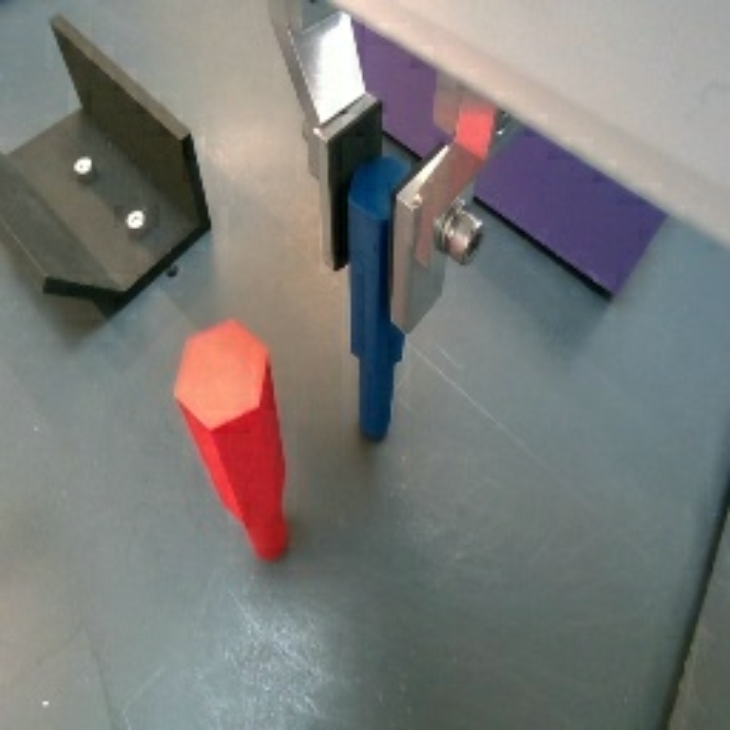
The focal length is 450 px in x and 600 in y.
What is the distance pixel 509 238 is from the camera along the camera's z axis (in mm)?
267

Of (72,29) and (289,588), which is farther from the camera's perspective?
(72,29)

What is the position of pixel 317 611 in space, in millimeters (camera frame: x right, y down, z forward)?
(-16, 74, 177)

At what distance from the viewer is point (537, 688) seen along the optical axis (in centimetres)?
16.9

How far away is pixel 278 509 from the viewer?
15.3 centimetres

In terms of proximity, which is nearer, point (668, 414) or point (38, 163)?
point (668, 414)

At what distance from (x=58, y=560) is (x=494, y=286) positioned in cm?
23.1

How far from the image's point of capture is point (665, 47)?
54mm

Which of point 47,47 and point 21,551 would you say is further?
point 47,47

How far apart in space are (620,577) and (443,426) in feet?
0.289

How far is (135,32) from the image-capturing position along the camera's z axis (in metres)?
0.337

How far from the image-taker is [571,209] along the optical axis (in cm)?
23.7

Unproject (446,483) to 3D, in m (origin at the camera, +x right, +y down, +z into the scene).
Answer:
(0.041, 0.040, 0.202)

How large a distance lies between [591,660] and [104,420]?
0.733 feet

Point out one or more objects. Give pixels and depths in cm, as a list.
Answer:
- red hexagonal peg [235,429]: 10.3 cm

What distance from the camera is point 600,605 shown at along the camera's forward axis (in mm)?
183

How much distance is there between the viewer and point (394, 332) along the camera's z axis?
0.164m

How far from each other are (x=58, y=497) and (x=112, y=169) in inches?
6.02
